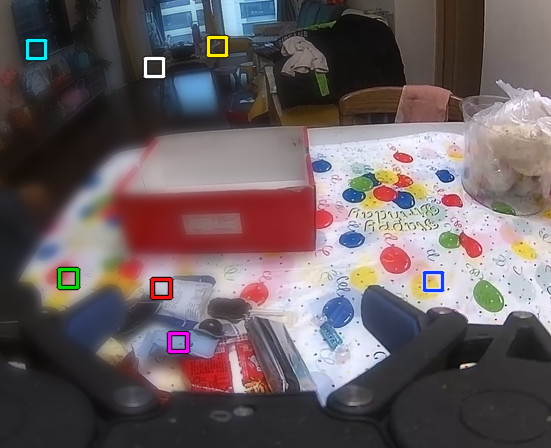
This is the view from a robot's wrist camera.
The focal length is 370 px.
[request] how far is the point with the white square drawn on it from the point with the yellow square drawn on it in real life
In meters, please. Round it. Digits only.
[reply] 0.8
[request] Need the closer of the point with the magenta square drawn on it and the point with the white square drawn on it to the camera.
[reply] point with the magenta square drawn on it
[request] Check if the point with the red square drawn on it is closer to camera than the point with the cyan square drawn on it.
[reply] yes
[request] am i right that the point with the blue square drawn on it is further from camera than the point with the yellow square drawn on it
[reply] no
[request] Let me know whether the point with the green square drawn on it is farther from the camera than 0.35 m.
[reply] yes
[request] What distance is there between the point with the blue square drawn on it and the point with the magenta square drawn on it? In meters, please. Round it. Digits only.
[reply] 0.3
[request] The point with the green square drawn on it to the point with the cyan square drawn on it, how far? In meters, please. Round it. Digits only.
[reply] 3.8
